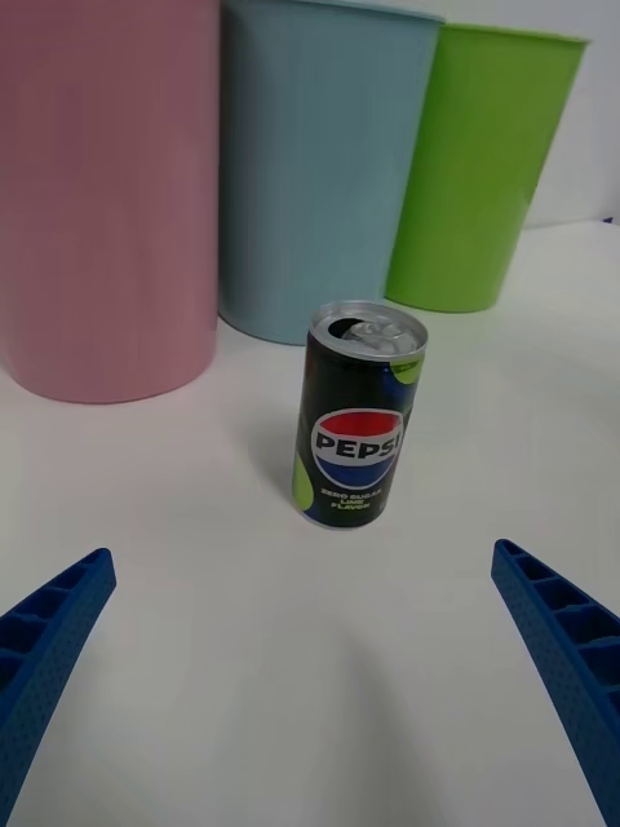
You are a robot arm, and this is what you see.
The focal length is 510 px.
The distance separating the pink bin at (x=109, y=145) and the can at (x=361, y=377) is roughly 16.8 centimetres.
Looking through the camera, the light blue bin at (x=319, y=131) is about 31.7 centimetres away.
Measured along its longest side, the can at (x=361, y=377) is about 11.3 centimetres.
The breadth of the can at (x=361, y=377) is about 4.8 centimetres.
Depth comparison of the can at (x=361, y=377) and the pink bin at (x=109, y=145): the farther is the pink bin.
